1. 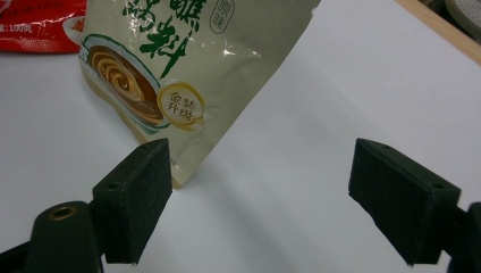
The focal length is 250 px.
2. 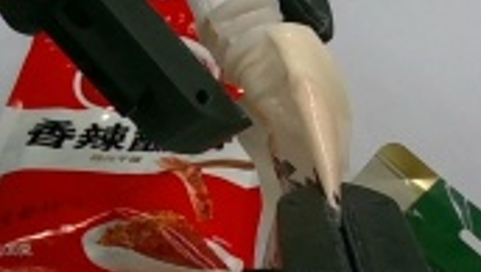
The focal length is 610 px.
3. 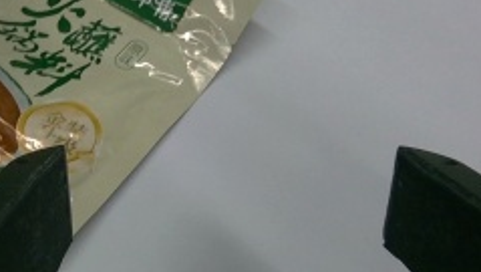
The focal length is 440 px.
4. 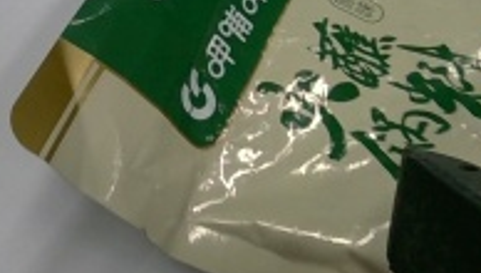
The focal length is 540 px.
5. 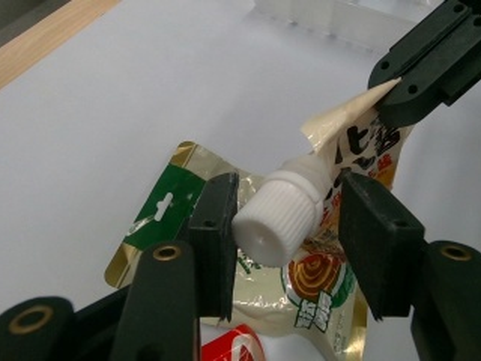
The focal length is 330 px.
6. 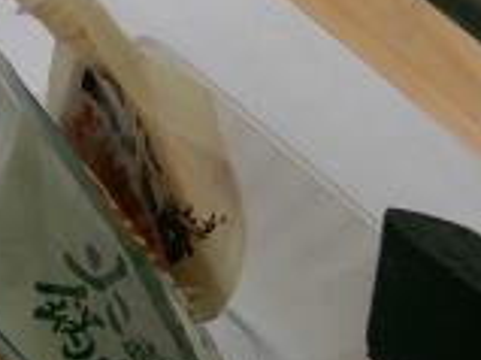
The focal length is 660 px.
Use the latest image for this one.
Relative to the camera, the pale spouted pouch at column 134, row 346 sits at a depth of 5.8 inches.
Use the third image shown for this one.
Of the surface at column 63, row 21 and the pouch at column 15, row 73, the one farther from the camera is the surface at column 63, row 21.
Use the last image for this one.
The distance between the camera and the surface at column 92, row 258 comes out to 5.7 inches.
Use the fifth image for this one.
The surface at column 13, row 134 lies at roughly 12.4 inches from the camera.
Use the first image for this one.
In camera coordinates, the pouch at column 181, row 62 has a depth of 5.4 inches.
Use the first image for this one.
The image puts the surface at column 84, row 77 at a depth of 8.0 inches.
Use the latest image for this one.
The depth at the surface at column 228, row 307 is 10.5 inches.
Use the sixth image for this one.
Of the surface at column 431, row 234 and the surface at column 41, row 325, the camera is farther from the surface at column 41, row 325.
